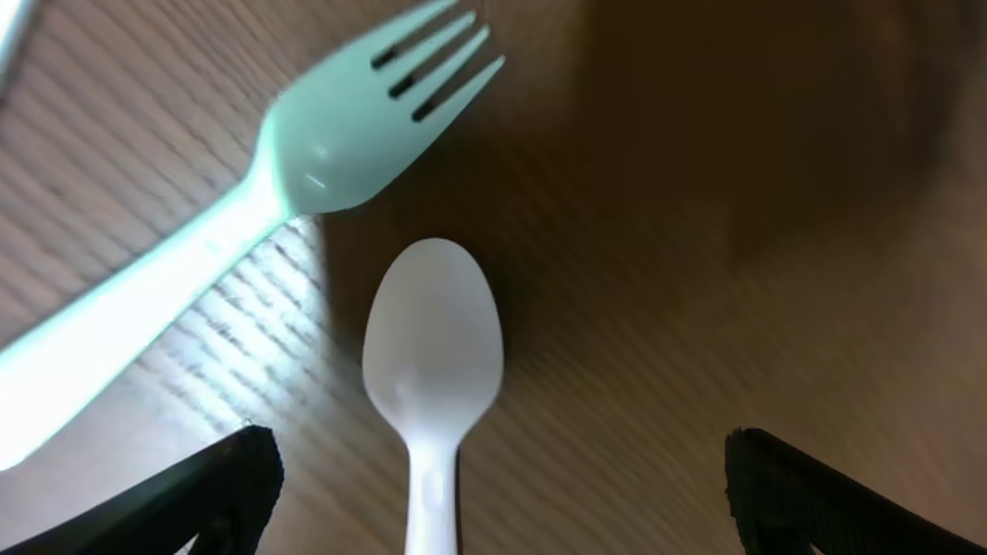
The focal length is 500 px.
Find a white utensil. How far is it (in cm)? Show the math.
Pixel: (434, 346)
Endpoints: (370, 396), (494, 396)
Apparent size = 494 - 370 = 124 px
True size: about 3.2 cm
Depth = focal length * true size / apparent size = 500 * 3.2 / 124 = 12.9 cm
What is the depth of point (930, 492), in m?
0.17
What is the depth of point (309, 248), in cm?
11.6
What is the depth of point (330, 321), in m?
0.12
